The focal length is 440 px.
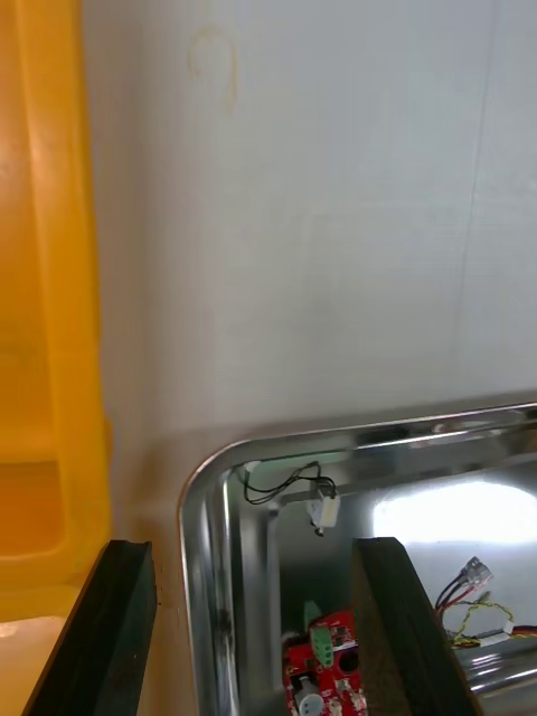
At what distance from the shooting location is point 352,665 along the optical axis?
0.291 metres

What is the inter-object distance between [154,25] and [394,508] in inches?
11.44

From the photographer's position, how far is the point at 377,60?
0.701ft

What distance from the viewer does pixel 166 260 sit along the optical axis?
0.215 metres

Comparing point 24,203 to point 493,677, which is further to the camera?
point 493,677

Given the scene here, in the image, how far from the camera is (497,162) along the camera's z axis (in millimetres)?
240

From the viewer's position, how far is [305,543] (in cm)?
26.9

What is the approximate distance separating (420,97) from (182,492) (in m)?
0.231

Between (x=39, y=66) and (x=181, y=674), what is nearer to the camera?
(x=39, y=66)

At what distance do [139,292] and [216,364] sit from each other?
5.4cm

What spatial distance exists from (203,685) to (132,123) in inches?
11.59

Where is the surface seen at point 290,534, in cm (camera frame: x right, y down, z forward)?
(2.0, 11.3, 26.5)

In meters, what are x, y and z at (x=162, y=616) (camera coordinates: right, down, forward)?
(-0.057, 0.162, 0.262)

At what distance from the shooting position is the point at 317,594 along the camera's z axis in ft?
0.919

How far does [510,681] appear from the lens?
33.2 centimetres

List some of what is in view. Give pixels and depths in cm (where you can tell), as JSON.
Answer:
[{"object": "small white plug", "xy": [327, 511], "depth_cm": 25.3}, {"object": "black cable", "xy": [280, 488]}]

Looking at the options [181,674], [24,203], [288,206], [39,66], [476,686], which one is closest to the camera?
[39,66]

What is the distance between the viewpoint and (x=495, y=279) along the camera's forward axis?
25.8 centimetres
